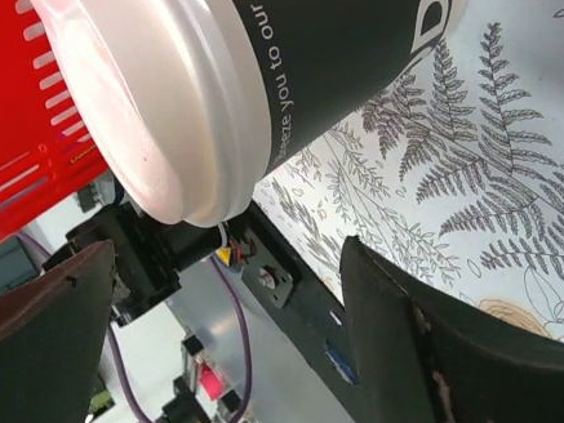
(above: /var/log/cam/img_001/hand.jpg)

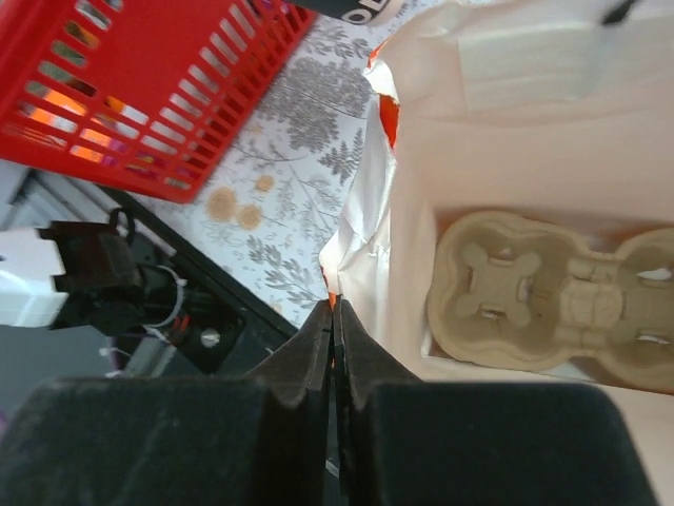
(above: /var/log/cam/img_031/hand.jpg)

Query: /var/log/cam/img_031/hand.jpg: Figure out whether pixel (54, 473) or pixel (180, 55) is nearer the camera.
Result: pixel (54, 473)
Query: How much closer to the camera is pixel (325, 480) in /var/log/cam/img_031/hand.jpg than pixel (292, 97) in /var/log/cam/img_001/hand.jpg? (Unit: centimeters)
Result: 3.1 centimetres
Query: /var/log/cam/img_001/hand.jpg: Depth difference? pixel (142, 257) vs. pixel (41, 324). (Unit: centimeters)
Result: 28.2 centimetres
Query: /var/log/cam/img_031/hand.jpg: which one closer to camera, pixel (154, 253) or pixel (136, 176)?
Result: pixel (136, 176)
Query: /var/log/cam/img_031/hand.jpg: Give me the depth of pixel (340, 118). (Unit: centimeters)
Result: 42.3 centimetres
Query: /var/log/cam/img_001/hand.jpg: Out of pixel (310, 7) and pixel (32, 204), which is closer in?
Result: pixel (310, 7)
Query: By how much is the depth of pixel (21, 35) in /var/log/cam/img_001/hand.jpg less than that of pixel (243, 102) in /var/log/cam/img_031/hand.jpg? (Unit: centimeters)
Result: 22.7 centimetres
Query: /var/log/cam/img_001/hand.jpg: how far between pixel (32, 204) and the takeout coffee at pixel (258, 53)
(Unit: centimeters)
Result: 25.1 centimetres
